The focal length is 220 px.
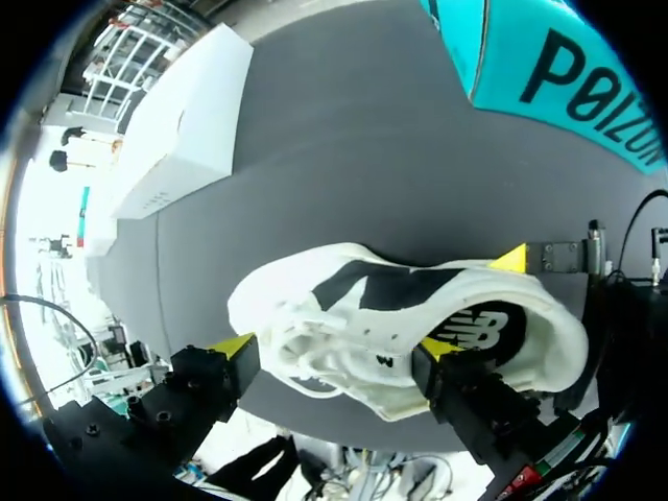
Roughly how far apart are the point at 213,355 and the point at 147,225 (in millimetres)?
499

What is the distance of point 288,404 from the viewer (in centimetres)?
24.4

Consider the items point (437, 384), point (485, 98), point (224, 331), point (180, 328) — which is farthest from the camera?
point (180, 328)

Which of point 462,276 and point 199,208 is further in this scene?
point 199,208

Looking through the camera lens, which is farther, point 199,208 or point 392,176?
point 199,208

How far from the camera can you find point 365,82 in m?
0.192

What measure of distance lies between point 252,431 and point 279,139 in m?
2.079

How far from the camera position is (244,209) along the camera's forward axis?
0.822ft

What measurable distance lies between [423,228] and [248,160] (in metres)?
0.222

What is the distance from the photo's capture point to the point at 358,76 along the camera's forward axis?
19.4 cm

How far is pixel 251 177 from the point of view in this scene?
24.7 cm

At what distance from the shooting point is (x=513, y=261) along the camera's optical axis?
0.115 m

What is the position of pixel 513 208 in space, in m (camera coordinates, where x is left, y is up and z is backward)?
(-0.163, 0.045, -0.151)

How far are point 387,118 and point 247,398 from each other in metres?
0.416

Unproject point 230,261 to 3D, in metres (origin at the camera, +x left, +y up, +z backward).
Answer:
(0.137, -0.006, -0.263)

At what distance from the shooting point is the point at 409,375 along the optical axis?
102mm

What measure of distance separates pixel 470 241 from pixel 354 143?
0.145m

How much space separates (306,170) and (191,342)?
35.1cm

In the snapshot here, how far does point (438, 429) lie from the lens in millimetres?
176

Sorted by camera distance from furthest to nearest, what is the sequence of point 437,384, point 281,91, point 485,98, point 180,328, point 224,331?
point 180,328
point 224,331
point 281,91
point 485,98
point 437,384

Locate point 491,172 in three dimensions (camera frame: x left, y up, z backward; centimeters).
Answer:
(-14.4, 7.8, -15.6)

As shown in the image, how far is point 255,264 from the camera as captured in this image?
9.72 inches

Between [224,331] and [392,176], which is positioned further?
[224,331]
